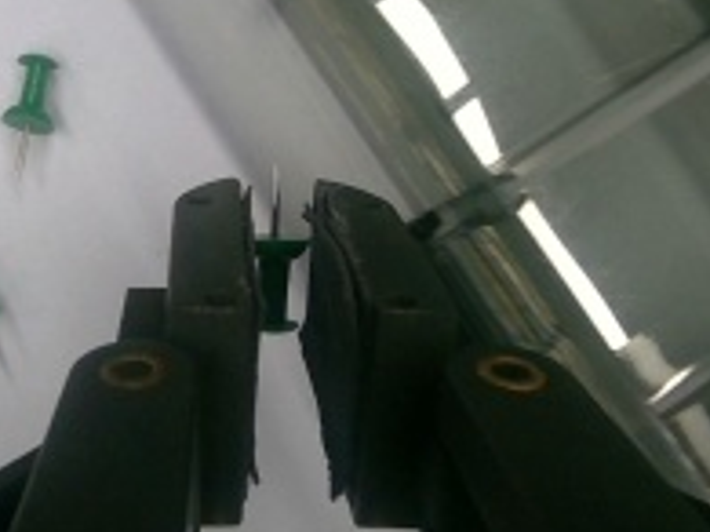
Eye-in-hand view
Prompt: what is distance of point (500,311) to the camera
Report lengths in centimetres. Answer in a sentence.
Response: Point (500,311) sits 10.1 cm from the camera.

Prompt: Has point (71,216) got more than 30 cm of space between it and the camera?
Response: No.

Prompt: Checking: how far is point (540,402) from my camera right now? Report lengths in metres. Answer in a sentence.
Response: Point (540,402) appears at a camera distance of 0.071 m.

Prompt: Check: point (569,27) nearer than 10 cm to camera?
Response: No.

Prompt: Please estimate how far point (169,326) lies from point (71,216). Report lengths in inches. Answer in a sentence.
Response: Taking depth into account, point (169,326) and point (71,216) are 2.7 in apart.

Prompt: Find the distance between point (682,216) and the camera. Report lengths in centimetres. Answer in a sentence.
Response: Point (682,216) is at a depth of 15.1 cm.

